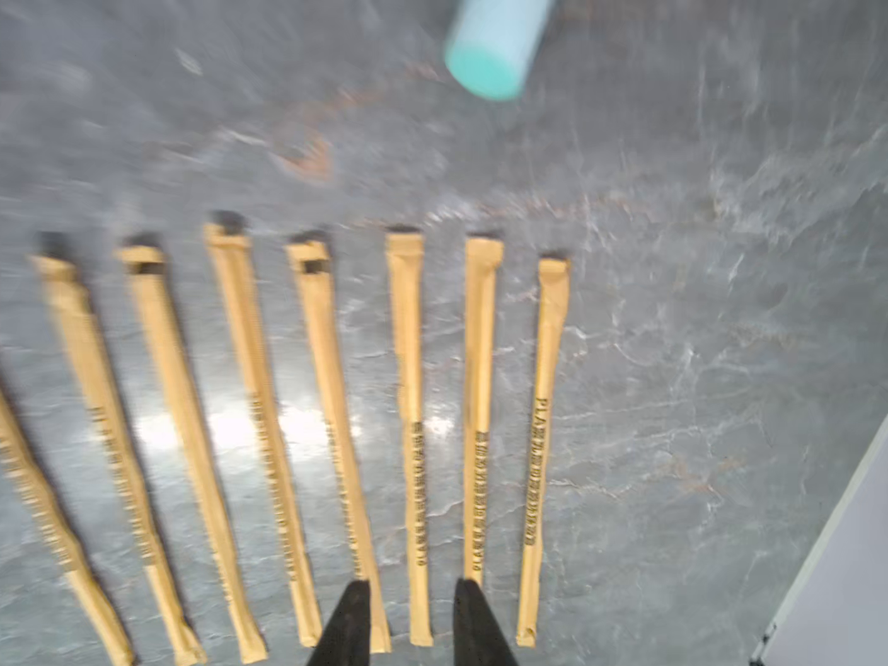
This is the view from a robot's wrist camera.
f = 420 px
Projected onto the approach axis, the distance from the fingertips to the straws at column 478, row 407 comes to 11 centimetres.
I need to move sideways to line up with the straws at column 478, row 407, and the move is 3 centimetres right.
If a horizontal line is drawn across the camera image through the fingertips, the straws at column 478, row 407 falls above it.
